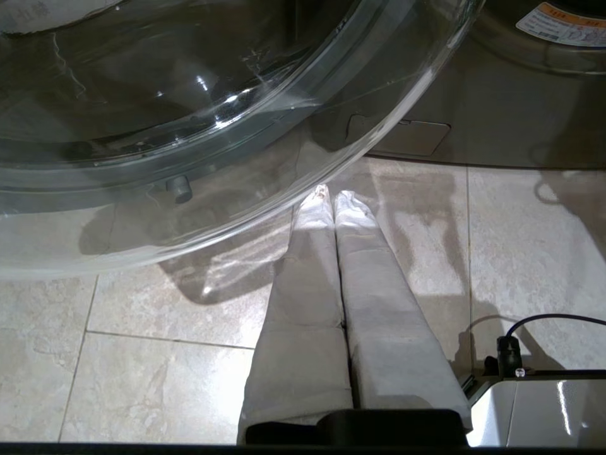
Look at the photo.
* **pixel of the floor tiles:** x=79, y=353
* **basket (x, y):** basket not visible
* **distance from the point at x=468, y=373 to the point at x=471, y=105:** 45.1 centimetres
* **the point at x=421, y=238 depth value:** 80.0 centimetres
